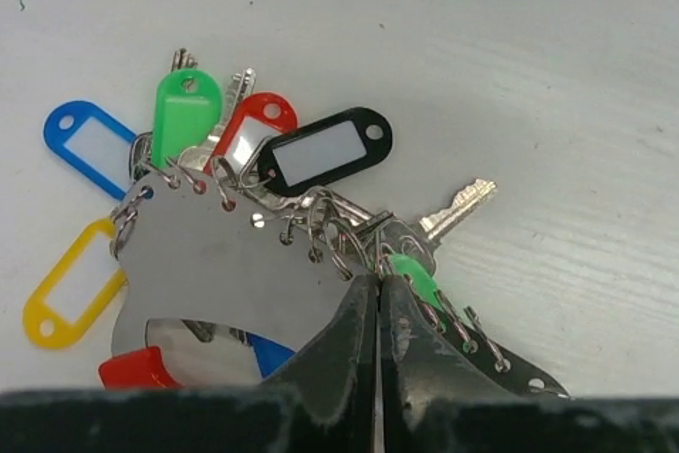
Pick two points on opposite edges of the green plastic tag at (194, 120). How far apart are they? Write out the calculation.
Physical size ≈ 2.1 cm
Endpoints: (155, 116), (216, 123)
Apparent size = sqrt((216 - 155)^2 + (123 - 116)^2) = 61 px
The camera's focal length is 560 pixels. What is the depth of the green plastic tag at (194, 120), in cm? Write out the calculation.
Distance = focal length * physical size / apparent size = 560 * 2.1 / 61 = 19.3 cm
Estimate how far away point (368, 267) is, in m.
0.173
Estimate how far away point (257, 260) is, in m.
0.170
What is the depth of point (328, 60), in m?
0.203
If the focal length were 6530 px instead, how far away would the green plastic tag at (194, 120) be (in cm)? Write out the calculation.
Distance = focal length * physical size / apparent size = 6530 * 2.1 / 61 = 224.8 cm
